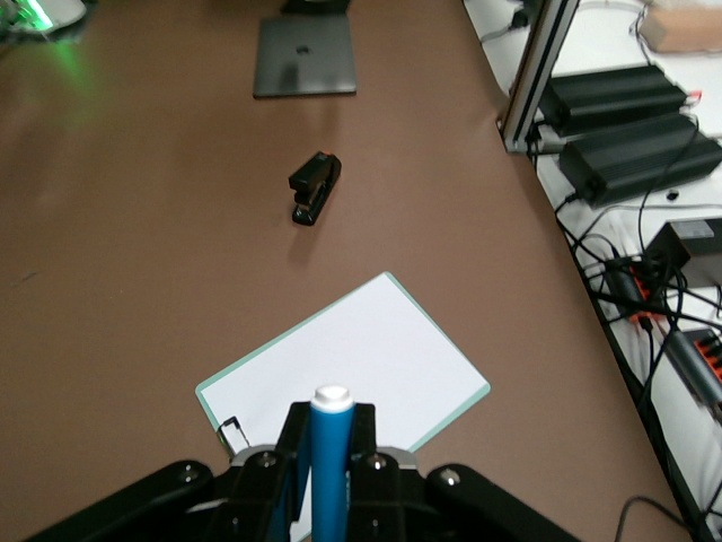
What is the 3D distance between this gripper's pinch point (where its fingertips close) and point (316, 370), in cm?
40.8

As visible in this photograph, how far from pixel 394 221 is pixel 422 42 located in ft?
1.811

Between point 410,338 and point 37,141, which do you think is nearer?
point 410,338

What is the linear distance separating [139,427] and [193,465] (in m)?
0.490

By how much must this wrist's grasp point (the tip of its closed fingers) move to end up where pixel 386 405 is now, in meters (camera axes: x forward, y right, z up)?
(0.374, 0.039, -0.104)

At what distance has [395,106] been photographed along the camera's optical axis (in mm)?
873

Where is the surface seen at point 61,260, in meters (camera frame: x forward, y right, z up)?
(0.659, -0.460, 0.020)

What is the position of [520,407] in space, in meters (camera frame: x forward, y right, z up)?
(0.540, 0.195, -0.166)

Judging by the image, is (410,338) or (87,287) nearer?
(410,338)

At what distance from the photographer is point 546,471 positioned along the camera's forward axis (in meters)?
0.499

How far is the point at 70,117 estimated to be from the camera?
849 millimetres

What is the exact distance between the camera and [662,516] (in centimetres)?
47.4

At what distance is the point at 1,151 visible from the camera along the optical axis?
0.793 m

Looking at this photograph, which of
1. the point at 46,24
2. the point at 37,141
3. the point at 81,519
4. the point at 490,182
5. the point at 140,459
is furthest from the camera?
the point at 46,24

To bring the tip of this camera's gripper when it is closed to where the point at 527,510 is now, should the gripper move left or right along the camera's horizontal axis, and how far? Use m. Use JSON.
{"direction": "right", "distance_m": 0.048}

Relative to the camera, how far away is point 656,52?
1.001 m

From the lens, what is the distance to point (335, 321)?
0.604 m

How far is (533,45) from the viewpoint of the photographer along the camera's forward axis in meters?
0.664

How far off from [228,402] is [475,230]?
0.443 m

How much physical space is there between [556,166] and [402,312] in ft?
1.387

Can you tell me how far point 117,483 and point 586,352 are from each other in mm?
597

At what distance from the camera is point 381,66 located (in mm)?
952

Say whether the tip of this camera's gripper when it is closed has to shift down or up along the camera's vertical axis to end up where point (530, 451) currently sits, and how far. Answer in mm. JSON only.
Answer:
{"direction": "down", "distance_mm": 150}

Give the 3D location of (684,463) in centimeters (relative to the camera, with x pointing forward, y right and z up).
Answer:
(51.2, 38.0, -22.5)

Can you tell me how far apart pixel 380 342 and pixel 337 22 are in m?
0.829

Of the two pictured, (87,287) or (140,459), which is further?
(87,287)

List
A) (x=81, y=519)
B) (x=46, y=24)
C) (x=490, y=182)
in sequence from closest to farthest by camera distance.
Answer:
(x=81, y=519) < (x=490, y=182) < (x=46, y=24)
